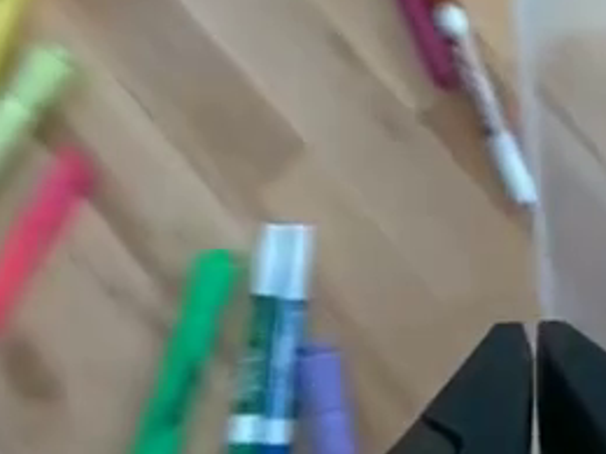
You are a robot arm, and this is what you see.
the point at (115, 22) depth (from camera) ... 36 centimeters
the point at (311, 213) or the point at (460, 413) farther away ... the point at (311, 213)
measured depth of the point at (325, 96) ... 33 centimeters
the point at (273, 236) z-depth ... 32 centimeters
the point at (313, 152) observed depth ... 33 centimeters
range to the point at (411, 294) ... 31 centimeters
